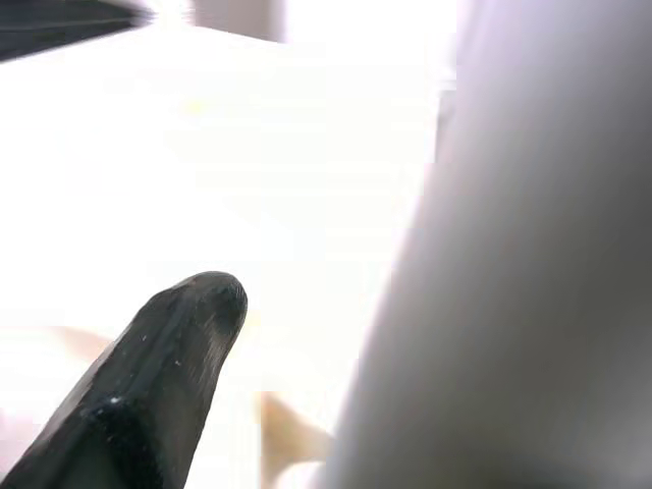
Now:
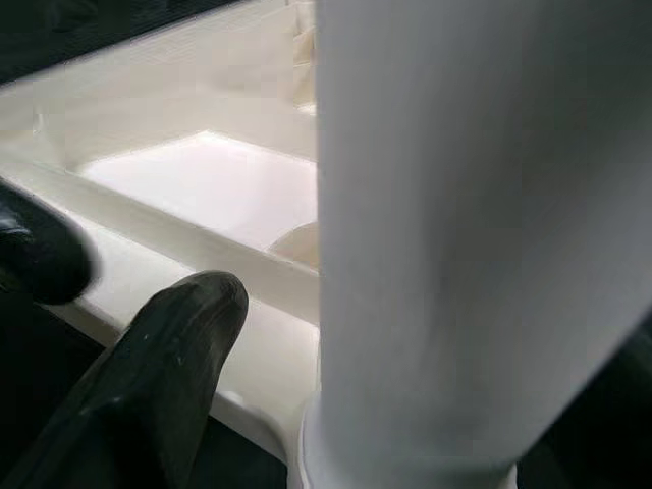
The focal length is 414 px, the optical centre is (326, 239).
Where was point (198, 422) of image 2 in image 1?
on the gripper
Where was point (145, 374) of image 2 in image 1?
on the gripper
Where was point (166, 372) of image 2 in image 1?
on the gripper
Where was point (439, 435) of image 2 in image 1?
out of view
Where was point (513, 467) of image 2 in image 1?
out of view
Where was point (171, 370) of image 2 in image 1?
on the gripper
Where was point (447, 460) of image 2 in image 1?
out of view
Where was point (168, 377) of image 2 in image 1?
on the gripper
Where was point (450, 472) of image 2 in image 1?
out of view
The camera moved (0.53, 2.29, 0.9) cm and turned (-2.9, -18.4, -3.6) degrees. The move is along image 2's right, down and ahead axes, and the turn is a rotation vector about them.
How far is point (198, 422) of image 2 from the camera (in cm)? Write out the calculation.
Same point in image 1: it moves with the camera, so can't triangulate
Depth by eye ≈ 6.6 cm
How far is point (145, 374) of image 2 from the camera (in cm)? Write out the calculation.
Same point in image 1: it moves with the camera, so can't triangulate
Depth by eye ≈ 5.9 cm
